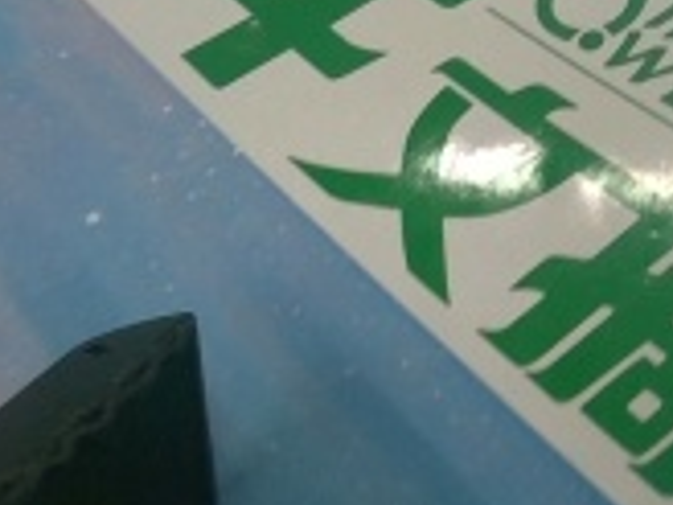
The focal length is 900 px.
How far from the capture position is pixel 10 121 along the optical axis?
0.143 m

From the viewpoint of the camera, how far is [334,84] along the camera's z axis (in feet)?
0.418

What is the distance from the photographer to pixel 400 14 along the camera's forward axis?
0.135 meters

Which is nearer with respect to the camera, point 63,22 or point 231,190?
point 231,190

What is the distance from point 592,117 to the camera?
0.108m

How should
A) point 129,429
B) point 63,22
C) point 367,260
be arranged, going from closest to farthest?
point 129,429 < point 367,260 < point 63,22

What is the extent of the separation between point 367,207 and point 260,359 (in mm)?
22

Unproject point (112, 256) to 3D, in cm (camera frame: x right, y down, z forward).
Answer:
(-2.6, 0.1, 11.7)

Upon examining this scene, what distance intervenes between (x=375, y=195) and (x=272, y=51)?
0.038 meters

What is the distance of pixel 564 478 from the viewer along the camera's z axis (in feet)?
0.269

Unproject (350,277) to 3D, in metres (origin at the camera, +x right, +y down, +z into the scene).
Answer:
(0.002, 0.003, 0.102)

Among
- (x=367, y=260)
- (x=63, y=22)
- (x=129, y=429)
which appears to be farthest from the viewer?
(x=63, y=22)

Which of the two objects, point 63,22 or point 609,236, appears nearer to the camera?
point 609,236

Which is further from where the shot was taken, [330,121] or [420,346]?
[330,121]

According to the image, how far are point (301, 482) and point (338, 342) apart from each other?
0.051ft

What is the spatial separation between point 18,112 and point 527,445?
0.095 metres

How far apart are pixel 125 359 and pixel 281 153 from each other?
0.144 feet

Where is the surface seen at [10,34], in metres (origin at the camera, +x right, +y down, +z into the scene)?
(-0.051, -0.035, 0.158)

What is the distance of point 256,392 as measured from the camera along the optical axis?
0.323 ft

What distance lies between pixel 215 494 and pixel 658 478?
4.4cm

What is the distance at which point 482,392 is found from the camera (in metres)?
0.090

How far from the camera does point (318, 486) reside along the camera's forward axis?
0.297 feet

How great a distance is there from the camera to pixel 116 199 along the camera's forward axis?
0.124m
